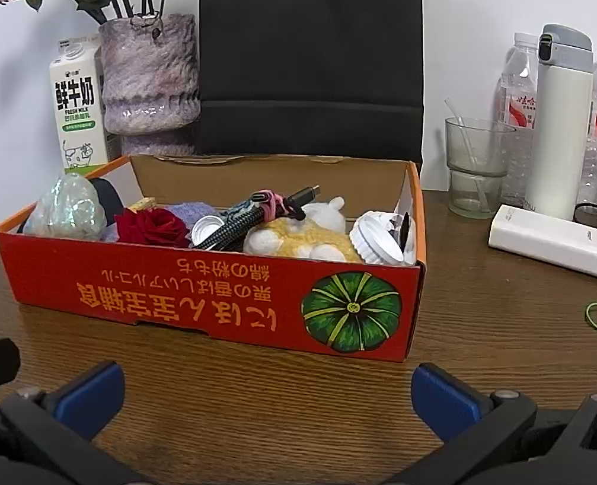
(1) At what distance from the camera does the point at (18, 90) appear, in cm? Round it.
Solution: 64 centimeters
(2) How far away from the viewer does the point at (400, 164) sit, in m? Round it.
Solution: 0.44 meters
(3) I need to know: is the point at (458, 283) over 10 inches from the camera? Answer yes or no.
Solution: yes
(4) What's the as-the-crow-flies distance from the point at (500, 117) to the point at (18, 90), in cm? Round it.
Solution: 77 centimeters
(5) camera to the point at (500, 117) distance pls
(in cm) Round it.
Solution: 51 centimeters
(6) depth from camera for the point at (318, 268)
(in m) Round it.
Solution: 0.25 meters
